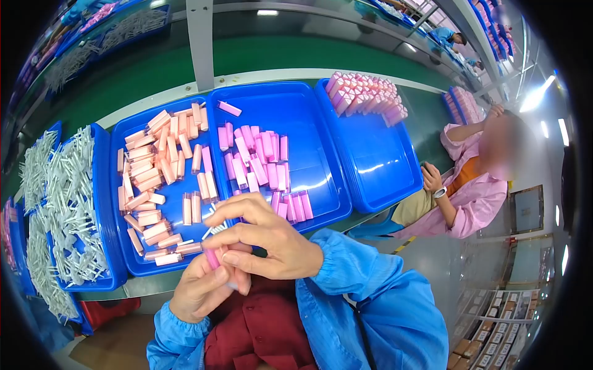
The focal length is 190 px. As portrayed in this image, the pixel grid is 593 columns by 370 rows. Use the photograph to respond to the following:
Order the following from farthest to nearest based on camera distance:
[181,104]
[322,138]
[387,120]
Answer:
1. [387,120]
2. [322,138]
3. [181,104]

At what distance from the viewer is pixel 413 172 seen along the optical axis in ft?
1.486

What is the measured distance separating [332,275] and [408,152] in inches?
16.94

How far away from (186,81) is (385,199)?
1.714 ft

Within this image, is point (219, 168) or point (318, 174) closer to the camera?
point (219, 168)

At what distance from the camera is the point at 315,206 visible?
388 mm

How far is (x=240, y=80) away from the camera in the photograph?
0.394 meters

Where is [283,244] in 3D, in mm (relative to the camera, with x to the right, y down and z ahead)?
(-6, 60, 193)

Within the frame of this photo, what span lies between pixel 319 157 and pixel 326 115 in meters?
0.098

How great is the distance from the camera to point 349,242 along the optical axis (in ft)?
0.879

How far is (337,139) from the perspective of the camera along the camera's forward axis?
0.395m

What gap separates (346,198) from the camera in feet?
1.288

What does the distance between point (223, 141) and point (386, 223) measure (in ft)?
3.015

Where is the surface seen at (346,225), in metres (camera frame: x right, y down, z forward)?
(0.128, 0.084, 0.400)

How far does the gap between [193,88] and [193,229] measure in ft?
1.034

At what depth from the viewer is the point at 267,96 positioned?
15.43 inches

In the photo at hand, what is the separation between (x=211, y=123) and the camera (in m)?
0.329

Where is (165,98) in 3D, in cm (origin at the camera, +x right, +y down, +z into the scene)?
(-27.8, -20.2, 32.3)

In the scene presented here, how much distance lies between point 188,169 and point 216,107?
141 millimetres

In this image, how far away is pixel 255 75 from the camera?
407 mm

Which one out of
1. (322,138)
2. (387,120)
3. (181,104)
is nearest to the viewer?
(181,104)

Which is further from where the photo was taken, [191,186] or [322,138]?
[322,138]

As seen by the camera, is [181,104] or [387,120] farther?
[387,120]
